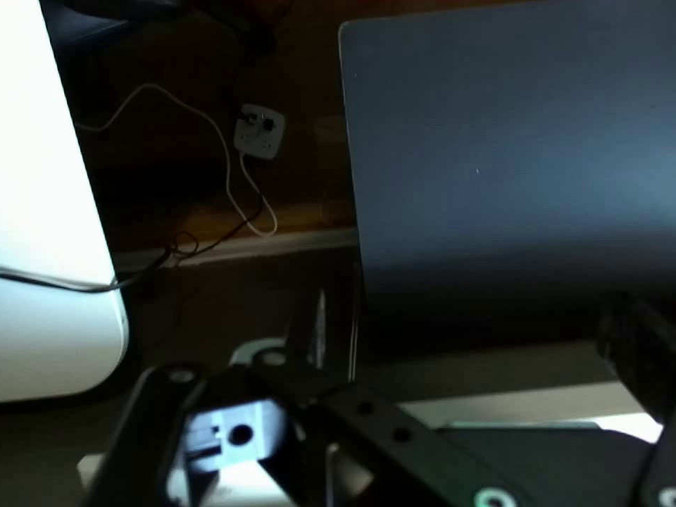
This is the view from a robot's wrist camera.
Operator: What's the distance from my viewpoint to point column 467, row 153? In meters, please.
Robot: roughly 0.538 m
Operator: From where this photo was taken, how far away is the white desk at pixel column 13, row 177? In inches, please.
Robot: roughly 19.8 in
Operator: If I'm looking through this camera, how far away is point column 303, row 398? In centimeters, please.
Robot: roughly 9.6 cm
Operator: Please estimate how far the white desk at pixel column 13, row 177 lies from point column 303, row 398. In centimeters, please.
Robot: roughly 51.4 cm
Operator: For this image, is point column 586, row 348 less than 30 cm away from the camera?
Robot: nope
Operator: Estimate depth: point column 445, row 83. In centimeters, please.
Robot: roughly 51.7 cm
